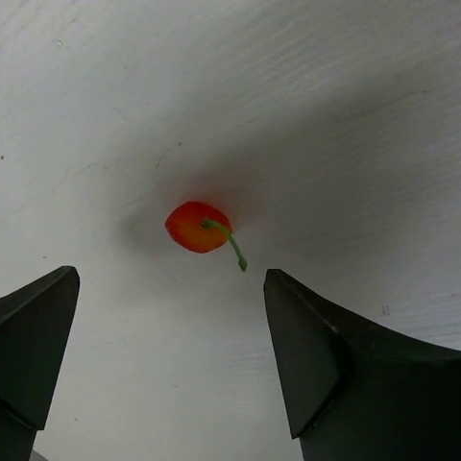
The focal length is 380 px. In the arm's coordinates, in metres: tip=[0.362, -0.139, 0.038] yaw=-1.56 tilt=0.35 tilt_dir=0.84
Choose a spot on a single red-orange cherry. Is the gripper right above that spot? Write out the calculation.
Single red-orange cherry: at (195, 227)
Going straight down, the gripper lands at: (186, 238)
Error right in the picture ≈ 0.007 m
Error up in the picture ≈ 0.018 m
Picture right, in the arm's axes = (cos(yaw), sin(yaw)) = (cos(-1.56), sin(-1.56)) = (0.011, -1.000)
Picture up, in the arm's axes = (-sin(yaw), cos(yaw)) = (1.000, 0.011)
Move = error right × picture right + error up × picture up = 0.007 × (0.011, -1.000) + 0.018 × (1.000, 0.011) = (0.018, -0.007) m
Goal = tip + move = (0.362, -0.139) + (0.018, -0.007) = (0.380, -0.146) m
Distance to move = √(0.018² + (-0.007)²) = 0.019 m
Lined up (within 0.02 m)? 0.019 < 0.02, so yes
